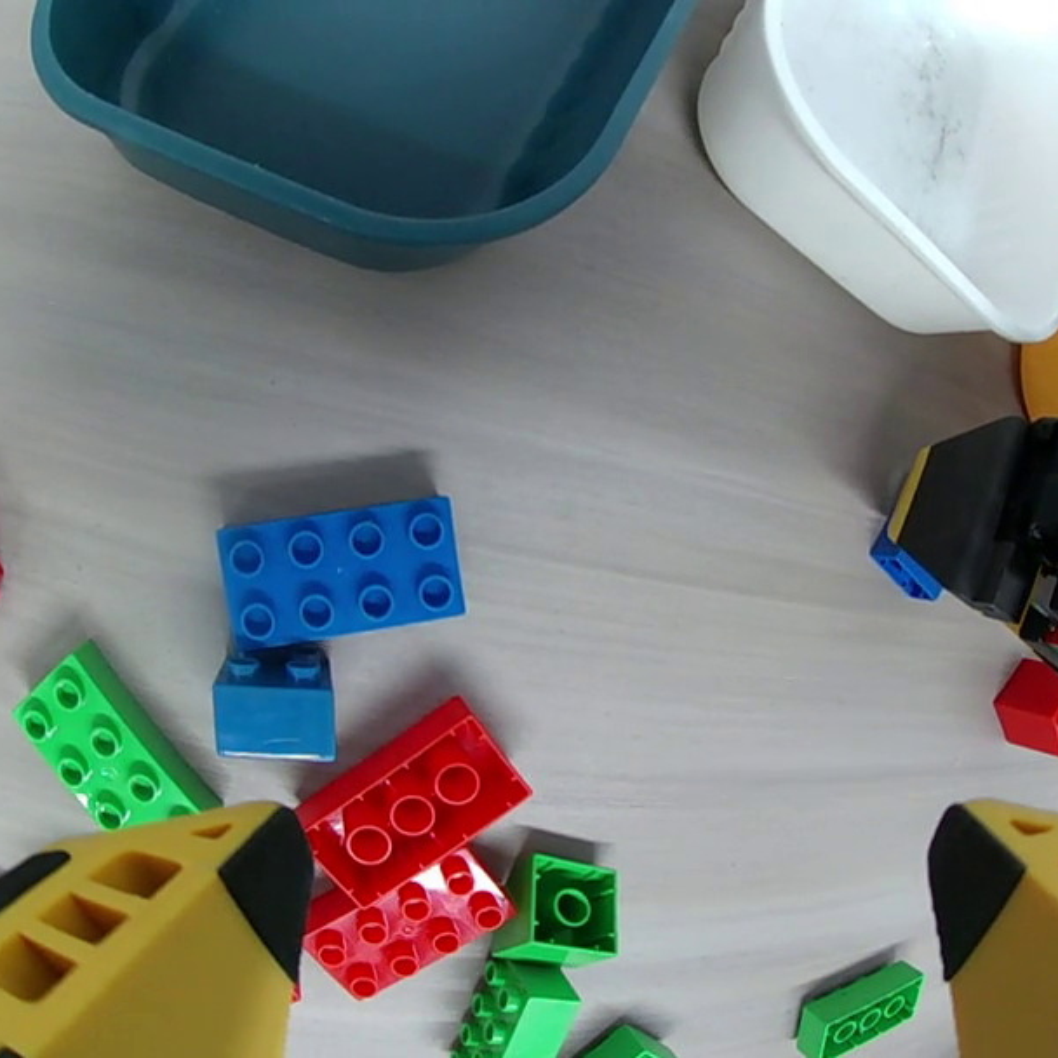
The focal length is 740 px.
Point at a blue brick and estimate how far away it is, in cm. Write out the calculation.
Location: (315, 578)
Edges: (332, 512), (349, 634)
Size in the image = sqrt((349 - 332)**2 + (634 - 512)**2) = 123 px
True size ~ 3.1 cm
Distance from the camera = focal length * true size / size in the image = 740 * 3.1 / 123 = 18.7 cm
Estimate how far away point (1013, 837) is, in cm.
7.3
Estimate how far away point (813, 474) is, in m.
0.259
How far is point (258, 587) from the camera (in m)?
0.170
